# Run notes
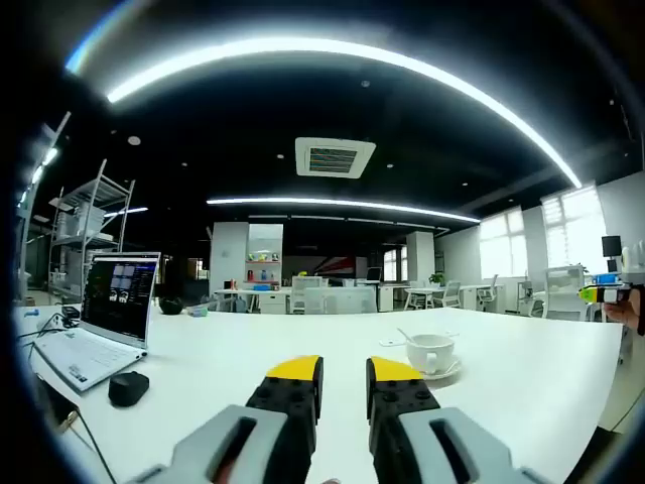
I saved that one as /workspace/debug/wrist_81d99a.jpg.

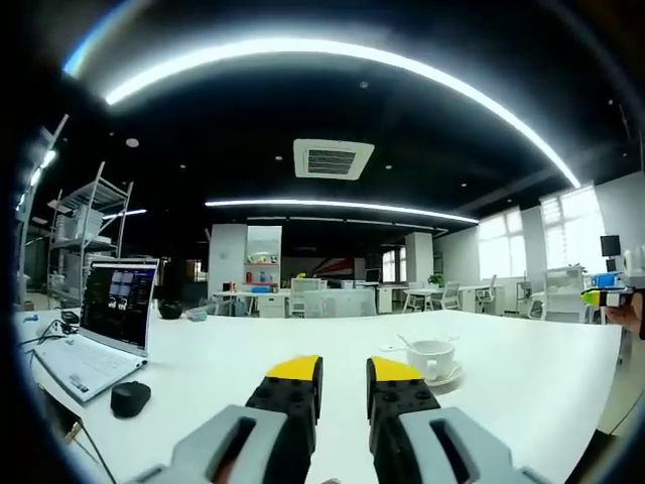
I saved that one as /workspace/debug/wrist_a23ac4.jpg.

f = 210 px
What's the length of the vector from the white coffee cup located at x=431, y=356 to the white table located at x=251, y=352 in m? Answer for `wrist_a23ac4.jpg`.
0.47m.
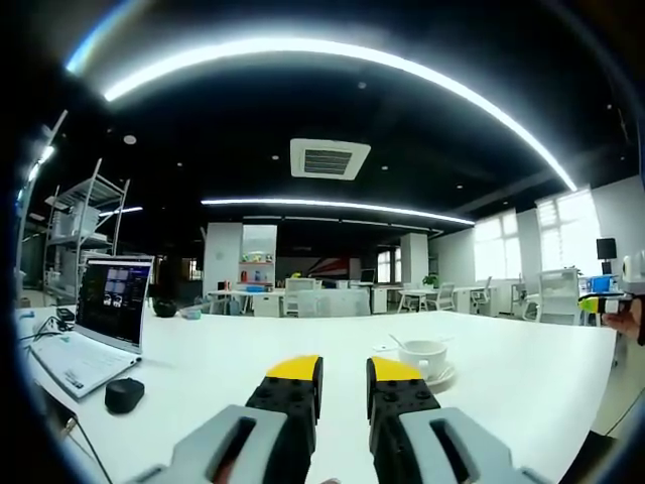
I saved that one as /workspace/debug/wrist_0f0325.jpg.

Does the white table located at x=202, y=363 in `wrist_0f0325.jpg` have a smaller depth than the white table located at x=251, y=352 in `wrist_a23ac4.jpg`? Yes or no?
Yes.
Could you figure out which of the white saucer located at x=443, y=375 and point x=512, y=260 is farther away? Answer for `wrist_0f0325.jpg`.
Point x=512, y=260.
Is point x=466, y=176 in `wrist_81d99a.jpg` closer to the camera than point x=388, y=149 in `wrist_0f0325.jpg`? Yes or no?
No.
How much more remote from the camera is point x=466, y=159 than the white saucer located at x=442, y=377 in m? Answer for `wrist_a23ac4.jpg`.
2.12m.
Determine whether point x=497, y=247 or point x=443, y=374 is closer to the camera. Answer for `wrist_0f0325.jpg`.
Point x=443, y=374.
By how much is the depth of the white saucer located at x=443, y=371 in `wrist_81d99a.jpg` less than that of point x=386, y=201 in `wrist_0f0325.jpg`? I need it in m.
3.85m.
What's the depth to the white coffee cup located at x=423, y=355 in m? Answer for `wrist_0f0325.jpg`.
0.34m.
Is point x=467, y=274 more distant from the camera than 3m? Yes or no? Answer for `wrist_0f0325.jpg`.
Yes.
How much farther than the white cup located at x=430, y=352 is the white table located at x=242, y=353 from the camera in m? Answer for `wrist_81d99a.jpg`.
0.14m.
